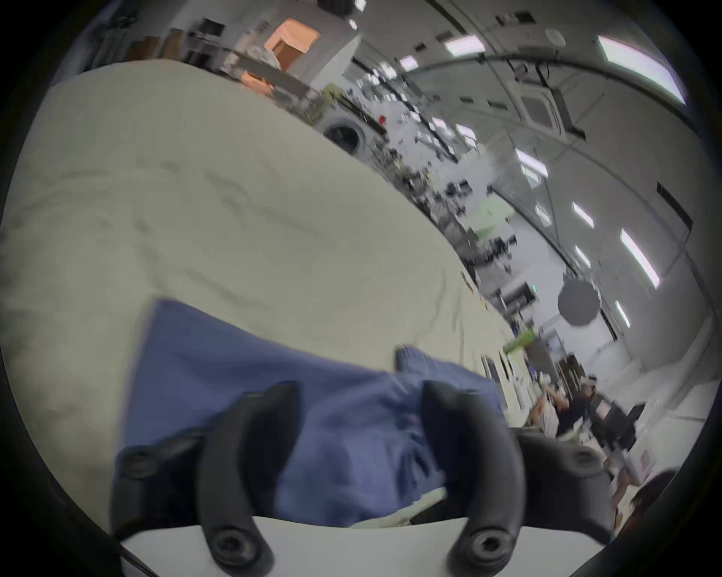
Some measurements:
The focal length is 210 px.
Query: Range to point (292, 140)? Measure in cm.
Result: Maybe 46.2 centimetres.
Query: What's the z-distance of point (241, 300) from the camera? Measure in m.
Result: Roughly 0.153 metres.
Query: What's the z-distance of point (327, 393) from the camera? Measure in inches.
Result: Point (327, 393) sits about 6.4 inches away.
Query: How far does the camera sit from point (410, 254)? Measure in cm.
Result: 52.3 centimetres.
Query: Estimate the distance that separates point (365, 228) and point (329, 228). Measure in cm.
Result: I get 12.1 centimetres.
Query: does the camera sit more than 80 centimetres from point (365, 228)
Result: Nope
